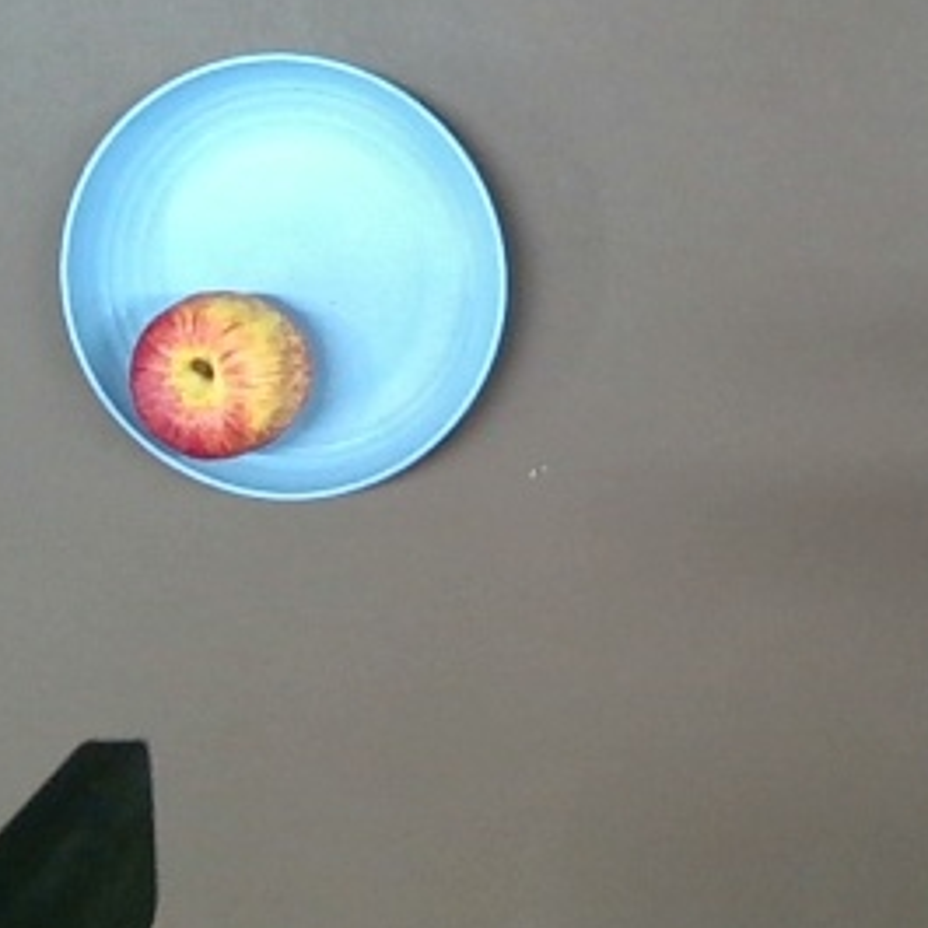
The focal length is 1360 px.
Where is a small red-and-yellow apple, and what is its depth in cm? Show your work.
Pixel: (222, 362)
Edges: (131, 374), (309, 374)
Size in the image = 309 - 131 = 178 px
Actual size ~ 7.5 cm
Depth = focal length * actual size / size in the image = 1360 * 7.5 / 178 = 57.3 cm
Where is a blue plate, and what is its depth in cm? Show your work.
Pixel: (292, 180)
Edges: (61, 278), (506, 278)
Size in the image = 506 - 61 = 445 px
Actual size ~ 20.0 cm
Depth = focal length * actual size / size in the image = 1360 * 20.0 / 445 = 61.1 cm
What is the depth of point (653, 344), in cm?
63.2
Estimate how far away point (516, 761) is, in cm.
65.7
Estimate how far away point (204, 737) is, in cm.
65.5
